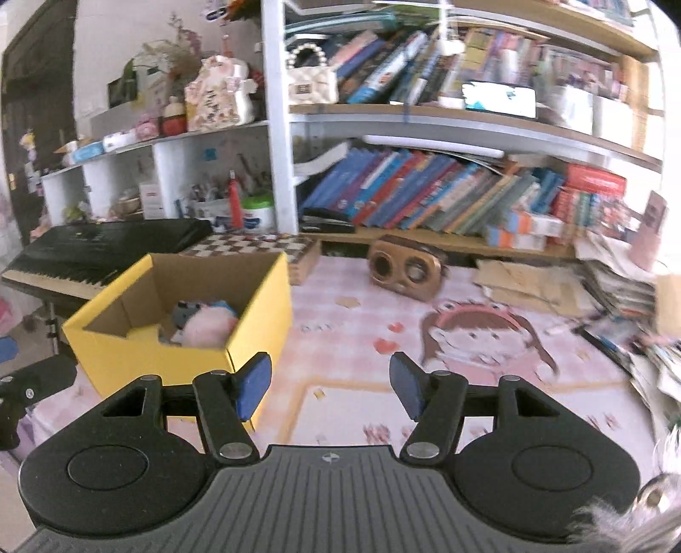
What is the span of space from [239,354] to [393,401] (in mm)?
180

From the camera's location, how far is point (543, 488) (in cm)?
3.8

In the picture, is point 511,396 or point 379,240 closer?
point 511,396

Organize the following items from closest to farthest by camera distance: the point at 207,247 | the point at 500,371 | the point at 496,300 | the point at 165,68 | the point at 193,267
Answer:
the point at 500,371, the point at 193,267, the point at 496,300, the point at 207,247, the point at 165,68

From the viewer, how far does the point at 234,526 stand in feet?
0.117

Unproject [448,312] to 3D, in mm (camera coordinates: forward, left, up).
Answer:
(491, -195, -48)

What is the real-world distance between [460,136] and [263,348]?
2.165 feet

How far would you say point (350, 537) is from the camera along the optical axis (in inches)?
1.36

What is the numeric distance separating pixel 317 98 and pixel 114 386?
24.05 inches

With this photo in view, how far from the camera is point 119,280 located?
38.3 centimetres

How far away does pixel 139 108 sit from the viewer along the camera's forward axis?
89.0 cm

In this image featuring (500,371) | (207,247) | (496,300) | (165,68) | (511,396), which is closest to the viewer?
(511,396)

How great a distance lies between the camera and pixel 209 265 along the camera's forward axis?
449 mm

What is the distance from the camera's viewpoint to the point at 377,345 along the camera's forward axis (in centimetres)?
42.9

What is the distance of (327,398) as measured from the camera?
34.7cm

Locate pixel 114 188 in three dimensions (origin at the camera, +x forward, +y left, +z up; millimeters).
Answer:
(988, 828, 366)

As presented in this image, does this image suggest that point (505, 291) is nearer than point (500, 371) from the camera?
No

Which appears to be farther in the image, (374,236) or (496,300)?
(374,236)

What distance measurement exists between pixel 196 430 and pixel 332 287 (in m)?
0.349

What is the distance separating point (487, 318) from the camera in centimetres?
46.5

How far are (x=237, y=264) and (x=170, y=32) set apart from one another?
3.245 feet

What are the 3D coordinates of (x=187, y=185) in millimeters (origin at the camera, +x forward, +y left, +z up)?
(906, 444, 309)

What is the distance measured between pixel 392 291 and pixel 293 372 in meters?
0.249
